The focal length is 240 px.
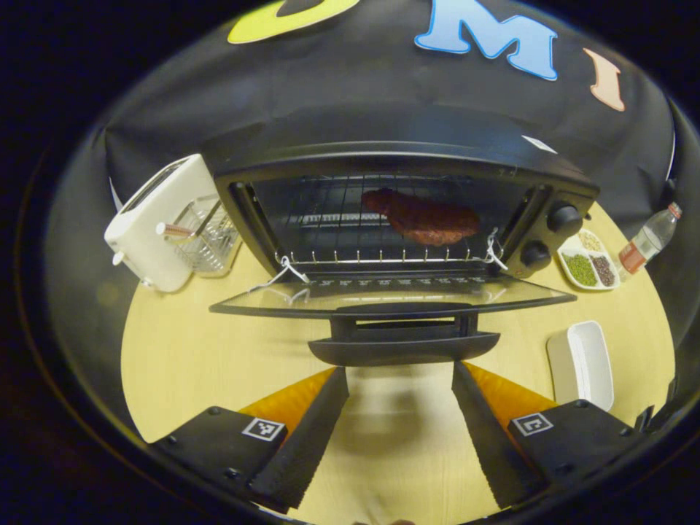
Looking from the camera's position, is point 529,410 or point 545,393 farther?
point 545,393

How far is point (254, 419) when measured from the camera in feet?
0.24

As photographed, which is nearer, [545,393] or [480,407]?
[480,407]

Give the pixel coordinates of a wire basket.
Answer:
(208, 235)

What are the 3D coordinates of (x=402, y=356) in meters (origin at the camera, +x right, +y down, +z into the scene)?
(0.027, 0.058, 0.115)

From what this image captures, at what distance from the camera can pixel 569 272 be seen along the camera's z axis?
0.783 feet

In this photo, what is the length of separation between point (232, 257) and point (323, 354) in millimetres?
300

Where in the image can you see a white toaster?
[156,219]

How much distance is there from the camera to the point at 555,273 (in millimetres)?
259

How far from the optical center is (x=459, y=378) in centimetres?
11.6

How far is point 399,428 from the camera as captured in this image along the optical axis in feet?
0.58

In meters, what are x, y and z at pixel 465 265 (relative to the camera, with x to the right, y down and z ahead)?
(0.141, 0.004, 0.261)

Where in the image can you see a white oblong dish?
(582, 364)

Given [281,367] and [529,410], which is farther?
[281,367]

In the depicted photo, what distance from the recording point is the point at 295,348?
250mm

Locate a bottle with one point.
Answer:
[648,240]

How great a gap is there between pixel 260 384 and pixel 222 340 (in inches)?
3.61

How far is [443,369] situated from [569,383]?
0.15 metres

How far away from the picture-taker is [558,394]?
14.1cm

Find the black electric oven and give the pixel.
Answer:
(392, 156)

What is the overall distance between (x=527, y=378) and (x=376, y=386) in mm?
179

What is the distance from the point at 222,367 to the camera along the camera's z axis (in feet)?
0.80
